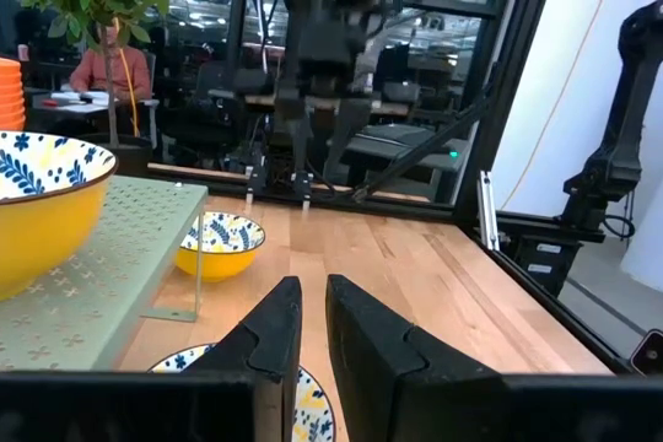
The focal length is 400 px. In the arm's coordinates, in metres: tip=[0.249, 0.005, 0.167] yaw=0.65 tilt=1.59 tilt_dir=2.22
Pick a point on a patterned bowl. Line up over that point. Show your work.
Patterned bowl: at (314, 419)
Where the gripper would land: below the image
Error right in the image ≈ 0.031 m
Error up in the image ≈ 0.095 m
Image right, in the arm's axes = (cos(yaw), sin(yaw)) = (cos(0.65), sin(0.65)) = (0.796, 0.605)
Image up, in the arm's axes = (-sin(yaw), cos(yaw)) = (-0.605, 0.796)
Move = error right × image right + error up × image up = 0.031 × (0.796, 0.605) + 0.095 × (-0.605, 0.796) = (-0.033, 0.094) m
New position = tip + move = (0.249, 0.005) + (-0.033, 0.094) = (0.216, 0.099) m
Length of the move = √((-0.033)² + 0.094²) = 0.100 m
Lined up before the move (within 0.02 m)? 0.100 ≥ 0.02, so no
